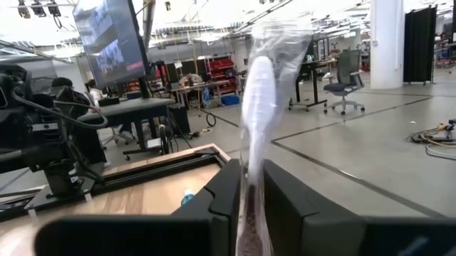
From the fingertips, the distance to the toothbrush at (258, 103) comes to 3cm.
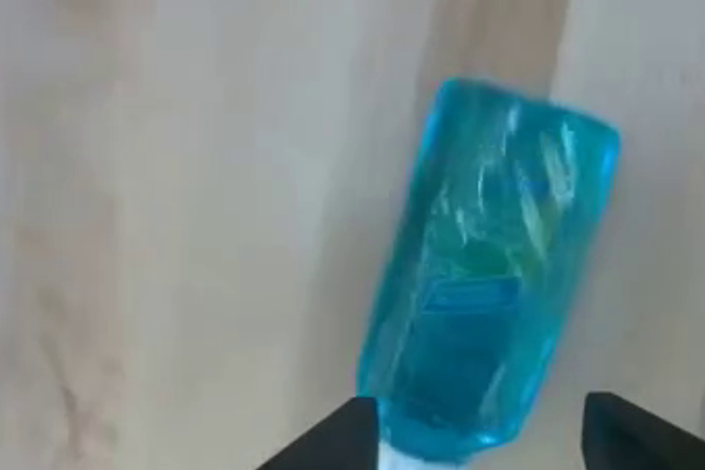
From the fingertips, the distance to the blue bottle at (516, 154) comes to 5cm.
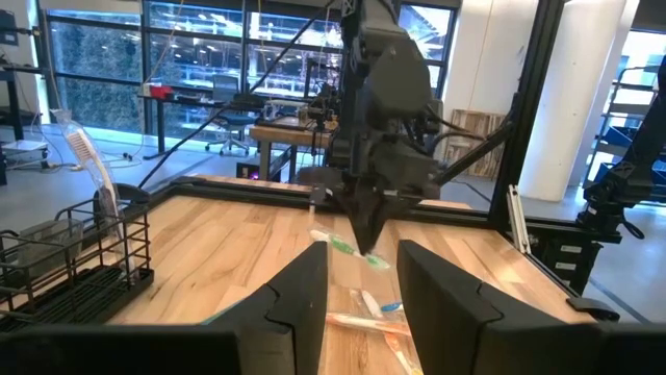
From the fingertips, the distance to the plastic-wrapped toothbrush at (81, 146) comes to 36cm.
